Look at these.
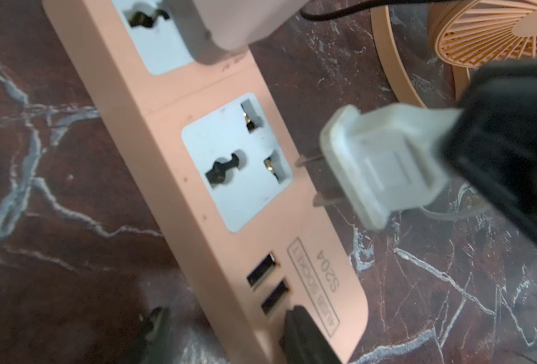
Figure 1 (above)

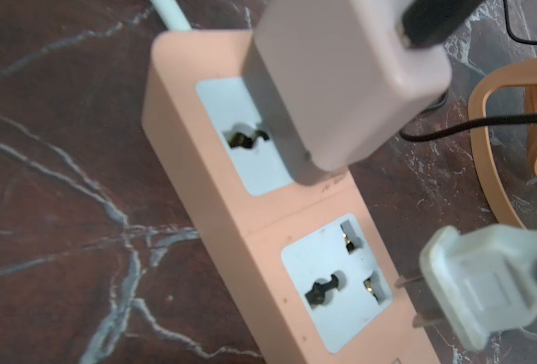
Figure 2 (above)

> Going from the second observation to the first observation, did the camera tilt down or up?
down
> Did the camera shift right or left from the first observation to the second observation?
left
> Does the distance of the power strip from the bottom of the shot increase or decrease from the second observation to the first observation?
increase
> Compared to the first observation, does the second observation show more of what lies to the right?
no
